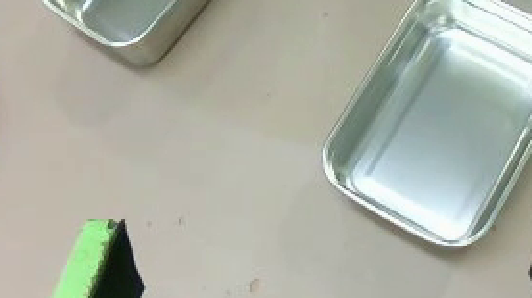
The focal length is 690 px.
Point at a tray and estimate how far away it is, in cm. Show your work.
Location: (435, 137)
Endpoints: (390, 219), (504, 5)
Size in the image = sqrt((504 - 390)^2 + (219 - 5)^2) = 242 px
Actual size: about 18.1 cm
Depth = focal length * actual size / size in the image = 690 * 18.1 / 242 = 51.6 cm
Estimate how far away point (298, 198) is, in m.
0.519
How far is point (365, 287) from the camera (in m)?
0.484
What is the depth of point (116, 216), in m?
0.531
